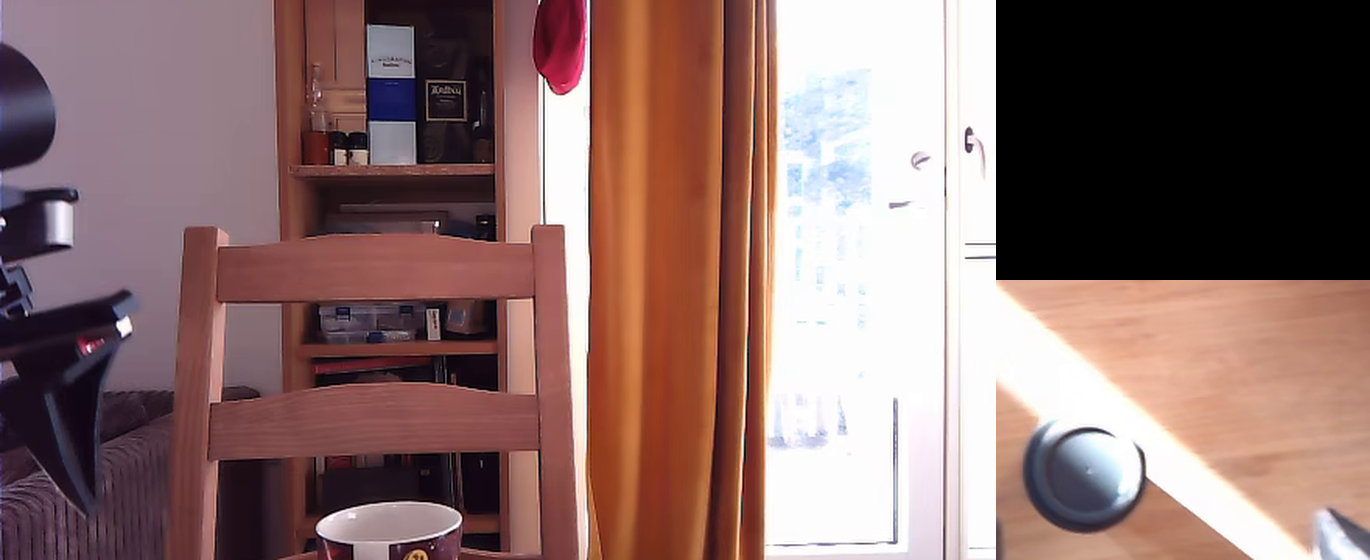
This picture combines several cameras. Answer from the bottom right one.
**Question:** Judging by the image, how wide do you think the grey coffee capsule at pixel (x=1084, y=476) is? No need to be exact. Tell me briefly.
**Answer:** Best guess: 4 cm.

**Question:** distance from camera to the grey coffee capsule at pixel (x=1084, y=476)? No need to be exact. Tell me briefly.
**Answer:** 20 cm or so.

